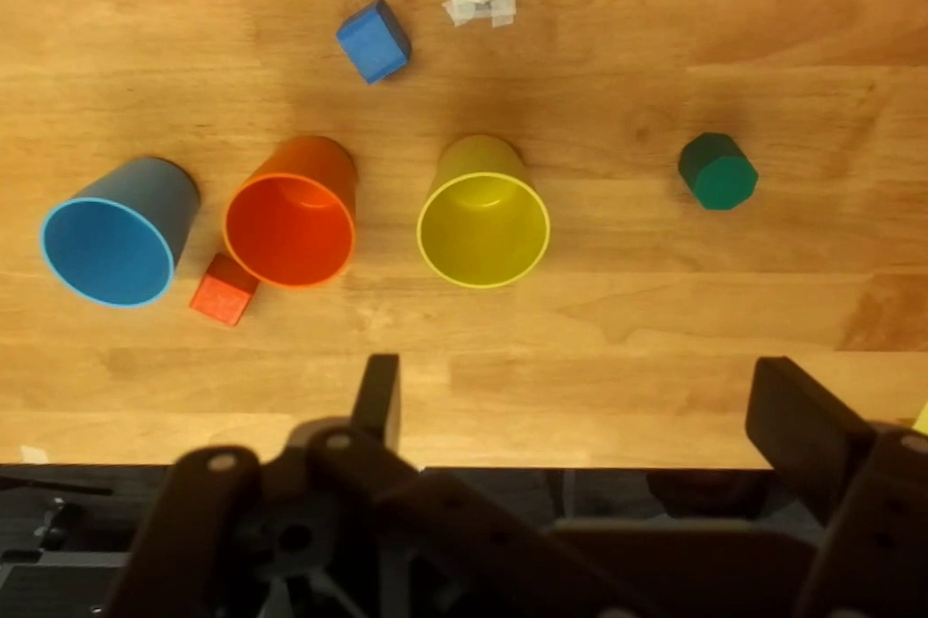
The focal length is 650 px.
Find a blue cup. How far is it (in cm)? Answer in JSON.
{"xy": [116, 231], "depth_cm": 43.9}
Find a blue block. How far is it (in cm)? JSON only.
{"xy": [370, 36], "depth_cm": 37.0}
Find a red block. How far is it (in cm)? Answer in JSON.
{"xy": [227, 287], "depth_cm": 47.6}
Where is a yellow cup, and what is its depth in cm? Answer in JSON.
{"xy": [484, 220], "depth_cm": 44.8}
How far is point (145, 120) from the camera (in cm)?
43.2
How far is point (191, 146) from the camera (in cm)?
44.2
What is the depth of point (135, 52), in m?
0.41
